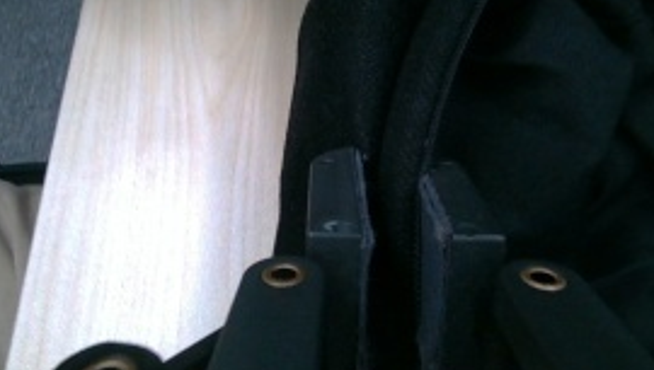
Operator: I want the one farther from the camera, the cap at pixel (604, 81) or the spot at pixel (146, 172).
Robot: the spot at pixel (146, 172)
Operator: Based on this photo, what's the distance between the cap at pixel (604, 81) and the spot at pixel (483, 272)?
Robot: 12.9 cm
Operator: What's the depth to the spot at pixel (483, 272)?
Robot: 7.3 cm
